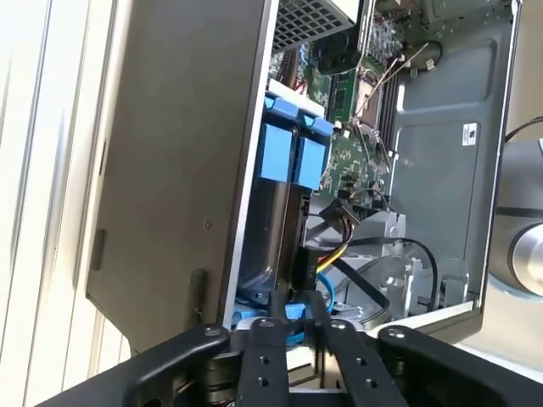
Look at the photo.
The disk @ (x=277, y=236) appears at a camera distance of 18.4 cm.
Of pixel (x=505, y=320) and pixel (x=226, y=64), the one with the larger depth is pixel (x=505, y=320).
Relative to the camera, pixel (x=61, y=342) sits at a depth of 25.5 cm.
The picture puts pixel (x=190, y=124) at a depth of 17.2 cm.
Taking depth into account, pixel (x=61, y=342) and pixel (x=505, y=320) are 131.8 cm apart.
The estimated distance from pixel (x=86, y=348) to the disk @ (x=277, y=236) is 19.9 cm.
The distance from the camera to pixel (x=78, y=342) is 26.3 cm.
